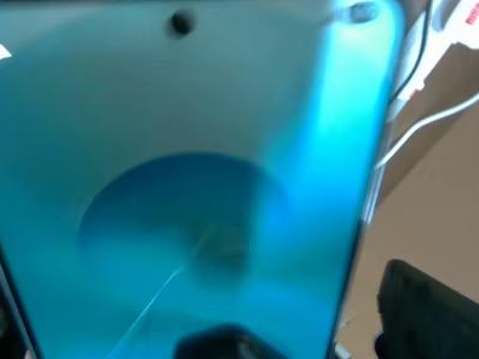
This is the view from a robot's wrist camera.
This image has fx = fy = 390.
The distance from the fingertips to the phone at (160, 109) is 54 millimeters.
